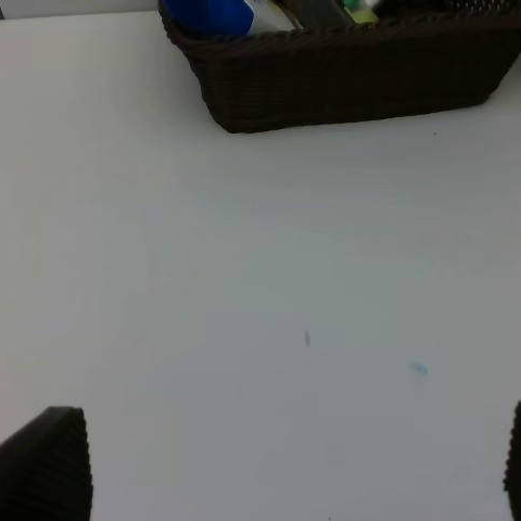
Is the dark basket @ 363,76 on the left or right of the gripper as seen in the photo?
=> Right.
Would a 0.25 metres advance of the TCP along its approach vector fall short of the dark basket @ 363,76?
=> Yes.
